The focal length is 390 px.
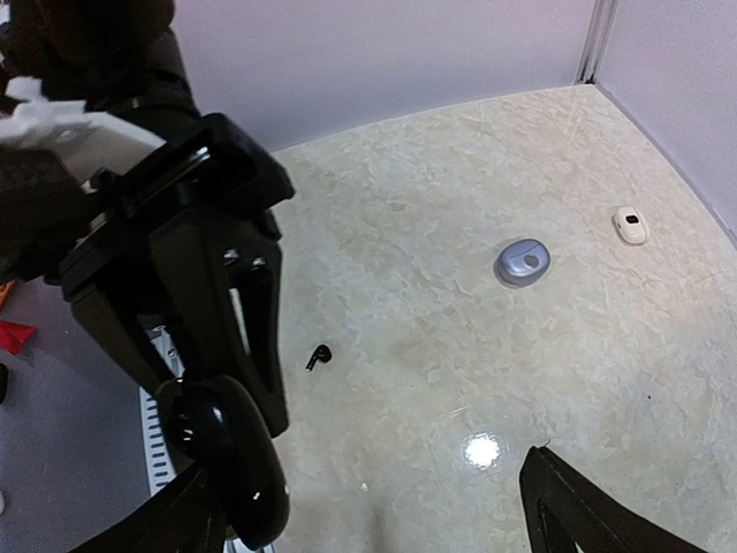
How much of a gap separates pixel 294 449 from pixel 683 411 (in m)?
0.42

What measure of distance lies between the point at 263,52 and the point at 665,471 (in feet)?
2.36

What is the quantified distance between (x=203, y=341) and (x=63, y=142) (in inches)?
2.86

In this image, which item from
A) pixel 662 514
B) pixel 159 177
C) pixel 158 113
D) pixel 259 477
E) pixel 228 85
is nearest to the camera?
pixel 259 477

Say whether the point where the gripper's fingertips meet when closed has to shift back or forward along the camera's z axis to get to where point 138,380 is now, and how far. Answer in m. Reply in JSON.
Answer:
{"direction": "forward", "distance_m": 0.025}

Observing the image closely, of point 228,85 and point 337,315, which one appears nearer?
point 337,315

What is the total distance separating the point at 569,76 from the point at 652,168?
11.42 inches

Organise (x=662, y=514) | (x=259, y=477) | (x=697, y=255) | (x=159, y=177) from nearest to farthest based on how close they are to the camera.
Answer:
(x=259, y=477), (x=159, y=177), (x=662, y=514), (x=697, y=255)

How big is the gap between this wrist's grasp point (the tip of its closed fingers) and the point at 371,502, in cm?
27.9

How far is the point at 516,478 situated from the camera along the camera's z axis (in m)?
0.32

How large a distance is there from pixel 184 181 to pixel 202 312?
0.04 metres

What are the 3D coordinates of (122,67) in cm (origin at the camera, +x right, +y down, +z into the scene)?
(-10.3, -8.6, 12.5)

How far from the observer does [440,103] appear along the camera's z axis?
650 millimetres

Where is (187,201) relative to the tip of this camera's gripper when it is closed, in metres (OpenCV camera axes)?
(-0.057, -0.075, 0.017)

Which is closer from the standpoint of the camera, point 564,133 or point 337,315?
point 337,315

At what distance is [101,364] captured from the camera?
41.7cm

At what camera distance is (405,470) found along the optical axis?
0.34 metres

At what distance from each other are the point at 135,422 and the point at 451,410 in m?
0.35

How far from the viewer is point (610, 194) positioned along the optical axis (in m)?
0.48

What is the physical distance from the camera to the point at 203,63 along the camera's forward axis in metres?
0.47

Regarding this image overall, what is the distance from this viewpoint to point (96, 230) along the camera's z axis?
0.379 ft

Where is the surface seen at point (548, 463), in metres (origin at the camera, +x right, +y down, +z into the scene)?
(0.043, 0.045, 0.080)

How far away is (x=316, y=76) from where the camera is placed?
0.54 m

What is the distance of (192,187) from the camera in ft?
0.37

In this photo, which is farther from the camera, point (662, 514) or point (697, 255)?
point (697, 255)

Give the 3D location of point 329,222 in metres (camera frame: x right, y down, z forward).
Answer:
(-0.050, -0.065, 0.491)

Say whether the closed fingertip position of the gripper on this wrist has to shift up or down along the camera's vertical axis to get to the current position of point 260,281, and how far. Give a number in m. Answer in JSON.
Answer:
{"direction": "up", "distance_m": 0.050}
